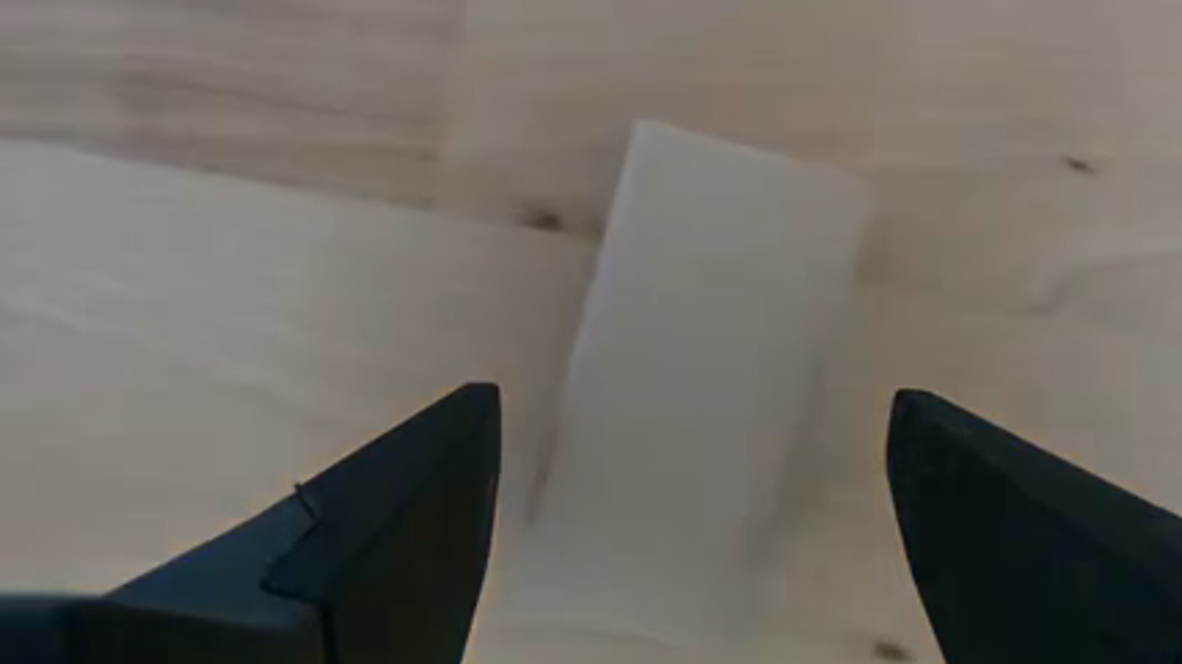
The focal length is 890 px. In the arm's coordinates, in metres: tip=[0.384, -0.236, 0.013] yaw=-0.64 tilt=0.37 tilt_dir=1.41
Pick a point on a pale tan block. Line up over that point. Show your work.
Pale tan block: pixel (690, 389)
Going straight down, the gripper lands at: (711, 403)
Error right in the image ≈ -0.003 m
Error up in the image ≈ 0.002 m
Image right, in the arm's axes = (cos(yaw), sin(yaw)) = (cos(-0.64), sin(-0.64)) = (0.802, -0.597)
Image up, in the arm's axes = (-sin(yaw), cos(yaw)) = (0.597, 0.802)
Move = error right × image right + error up × image up = -0.003 × (0.802, -0.597) + 0.002 × (0.597, 0.802) = (-0.001, 0.003) m
New position = tip + move = (0.384, -0.236) + (-0.001, 0.003) = (0.383, -0.233) m
Length of the move = √((-0.001)² + 0.003²) = 0.003 m
Lined up already (within 0.02 m)? 0.003 < 0.02, so yes
